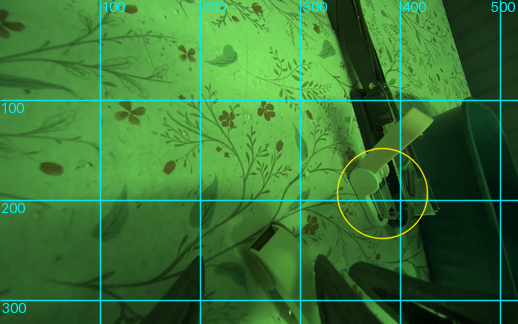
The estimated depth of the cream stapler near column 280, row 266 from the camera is 9.8 cm.
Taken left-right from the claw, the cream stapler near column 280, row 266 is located 1.2 cm right.
